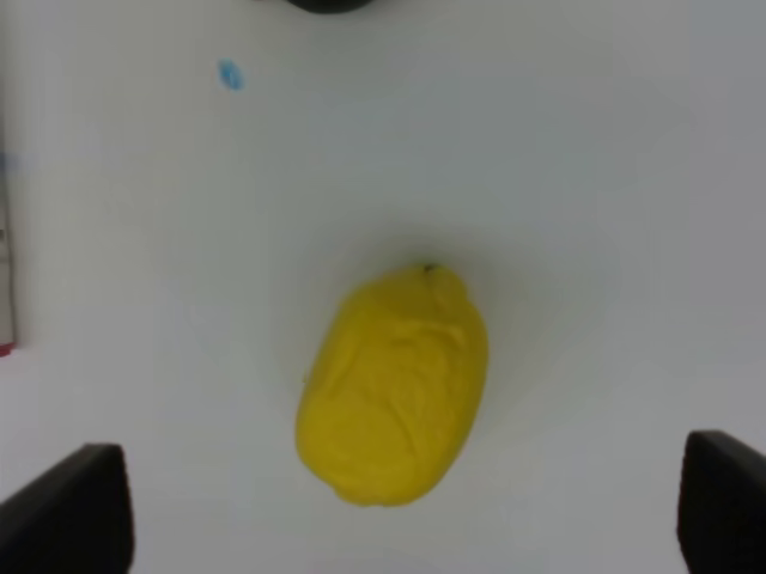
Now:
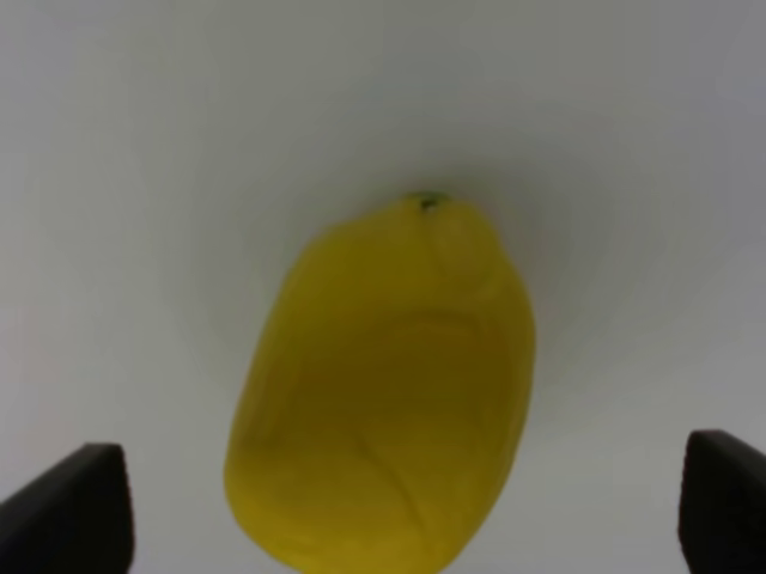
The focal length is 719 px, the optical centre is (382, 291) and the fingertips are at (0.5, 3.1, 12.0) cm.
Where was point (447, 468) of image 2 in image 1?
[432, 418]
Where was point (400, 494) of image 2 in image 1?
[404, 434]
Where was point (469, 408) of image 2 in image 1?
[447, 382]
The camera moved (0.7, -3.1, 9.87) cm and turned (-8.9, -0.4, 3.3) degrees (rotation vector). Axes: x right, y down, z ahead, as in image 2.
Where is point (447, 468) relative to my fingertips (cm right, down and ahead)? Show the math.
Same point in image 1: (432, 418)
Lens distortion: small
Without the rotation = (432, 418) rotated by (8.9, 0.4, -3.3) degrees = (440, 302)
Shift in y = 302 − 468 = -166 px
Pixels from centre = 302 − 291 = 11 px
Depth = (focal length × move down − pixels from centre × move ahead) / shift = (719 × (-3.1) − 11 × 9.87) / (-166) = (-2228.9 − 108.57) / (-166) = -2337.47 / (-166) = 14.1 cm
Right of the camera = (x − centre x) × depth / focal length = (447 − 382) × 14.1 / 719 = 1.3 cm
Down from the camera = (y − centre y) × depth / focal length = (468 − 291) × 14.1 / 719 = 3.5 cm
From the fingertips = (right, down, depth) − fingertips = (1.3, 3.5, 14.1) − (0.5, 3.1, 12.0) = (0.8, 0.4, 2.1) cm
Would the fingertips close on that exact spot? no
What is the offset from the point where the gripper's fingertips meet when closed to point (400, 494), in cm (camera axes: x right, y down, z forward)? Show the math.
Same point in image 1: (404, 434)
Lens distortion: small
Without the rotation = (404, 434) rotated by (8.9, 0.4, -3.3) degrees = (413, 319)
Shift in y = 319 − 494 = -175 px
Pixels from centre = 319 − 291 = 28 px
Depth = (focal length × move down − pixels from centre × move ahead) / shift = (719 × (-3.1) − 28 × 9.87) / (-175) = (-2228.9 − 276.36) / (-175) = -2505.26 / (-175) = 14.3 cm
Right of the camera = (x − centre x) × depth / focal length = (400 − 382) × 14.3 / 719 = 0.4 cm
Down from the camera = (y − centre y) × depth / focal length = (494 − 291) × 14.3 / 719 = 4.0 cm
From the fingertips = (right, down, depth) − fingertips = (0.4, 4.0, 14.3) − (0.5, 3.1, 12.0) = (-0.1, 0.9, 2.3) cm
Would the fingertips close on that exact spot? no
